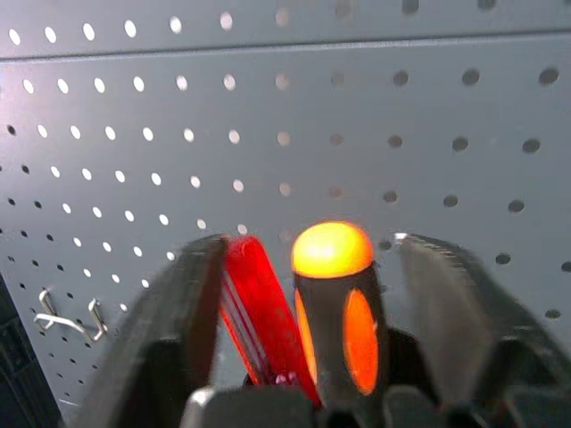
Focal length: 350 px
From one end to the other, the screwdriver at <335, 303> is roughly 0.05 meters.
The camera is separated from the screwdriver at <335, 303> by 0.10 meters.
